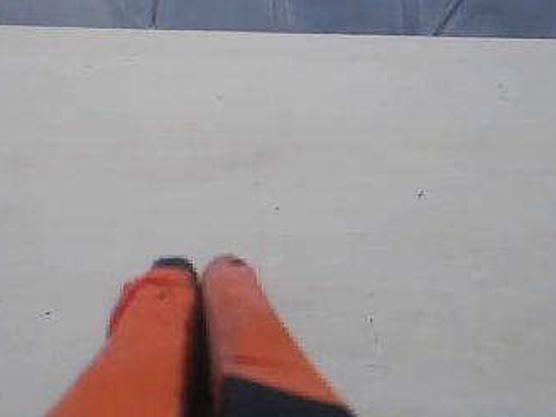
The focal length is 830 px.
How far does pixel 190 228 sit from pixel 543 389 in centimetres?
19.2

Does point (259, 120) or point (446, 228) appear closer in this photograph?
point (446, 228)

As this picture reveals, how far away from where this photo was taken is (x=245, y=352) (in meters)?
0.092

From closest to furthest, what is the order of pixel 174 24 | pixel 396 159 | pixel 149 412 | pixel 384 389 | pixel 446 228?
pixel 149 412
pixel 384 389
pixel 446 228
pixel 396 159
pixel 174 24

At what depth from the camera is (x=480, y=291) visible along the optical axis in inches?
17.20

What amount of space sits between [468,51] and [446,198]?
21.7 centimetres

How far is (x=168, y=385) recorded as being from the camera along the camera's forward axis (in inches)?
3.34

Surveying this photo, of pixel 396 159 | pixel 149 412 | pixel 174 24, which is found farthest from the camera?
pixel 174 24

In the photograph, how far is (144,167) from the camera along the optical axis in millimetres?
520

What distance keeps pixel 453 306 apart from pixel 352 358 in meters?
0.064

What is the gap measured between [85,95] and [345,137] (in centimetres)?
19.4

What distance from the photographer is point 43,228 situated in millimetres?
465

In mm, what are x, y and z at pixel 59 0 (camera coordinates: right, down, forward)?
(-220, -209, 809)

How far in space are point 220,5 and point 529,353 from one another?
532 mm

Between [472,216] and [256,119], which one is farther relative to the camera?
[256,119]

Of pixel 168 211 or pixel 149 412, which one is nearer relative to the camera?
pixel 149 412

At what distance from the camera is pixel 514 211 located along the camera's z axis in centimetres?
49.3

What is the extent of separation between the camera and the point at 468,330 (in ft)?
1.359

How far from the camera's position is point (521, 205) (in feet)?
1.640

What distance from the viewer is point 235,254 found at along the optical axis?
0.454 m

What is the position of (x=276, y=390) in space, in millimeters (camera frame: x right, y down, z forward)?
(0, 18, 86)

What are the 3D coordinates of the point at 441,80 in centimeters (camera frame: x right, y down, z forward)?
(12.2, -9.6, 63.1)

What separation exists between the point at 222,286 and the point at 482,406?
293 millimetres
